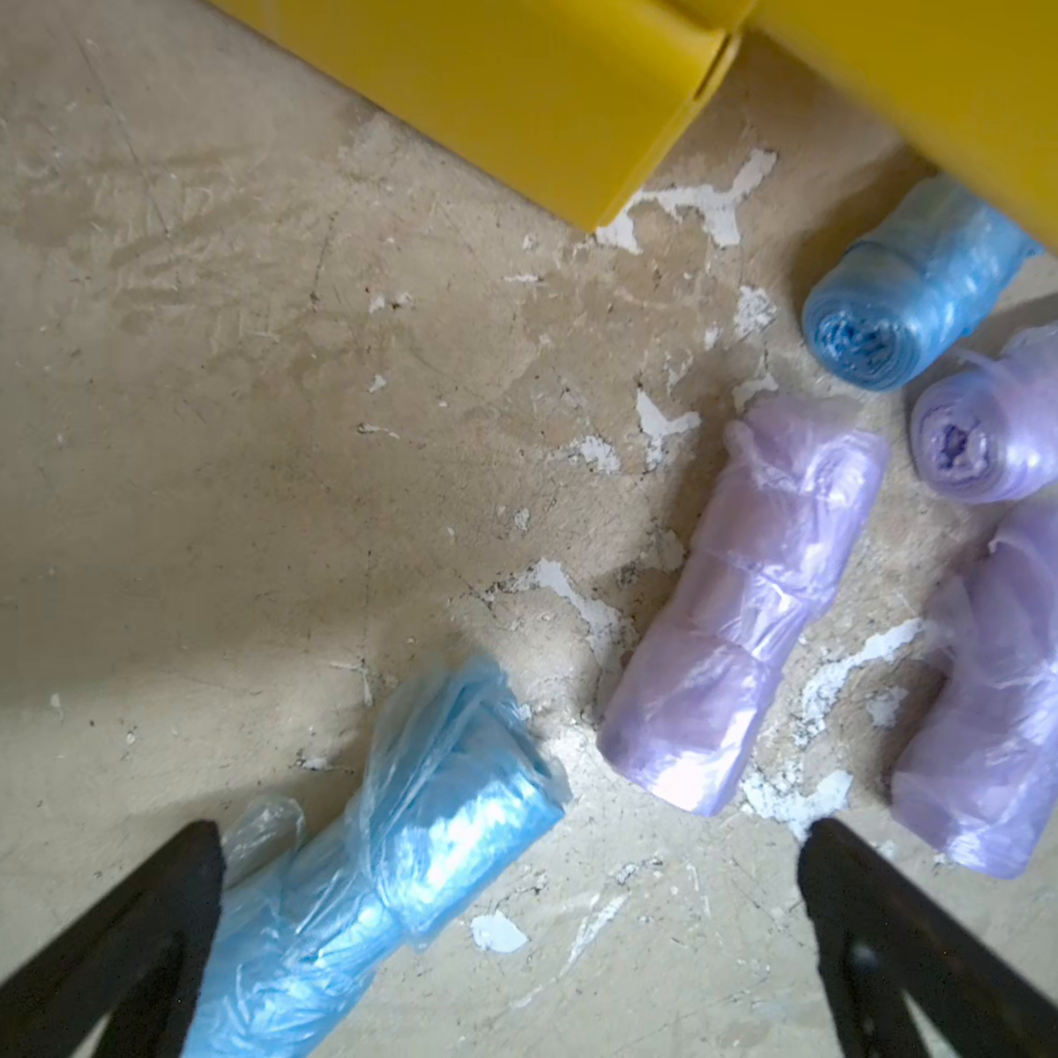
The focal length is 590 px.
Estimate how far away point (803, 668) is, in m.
0.190
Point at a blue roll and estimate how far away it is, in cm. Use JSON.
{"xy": [910, 292], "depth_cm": 15.1}
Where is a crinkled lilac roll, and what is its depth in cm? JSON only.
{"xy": [1039, 619], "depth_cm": 16.8}
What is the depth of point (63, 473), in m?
0.152
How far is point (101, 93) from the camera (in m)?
0.149
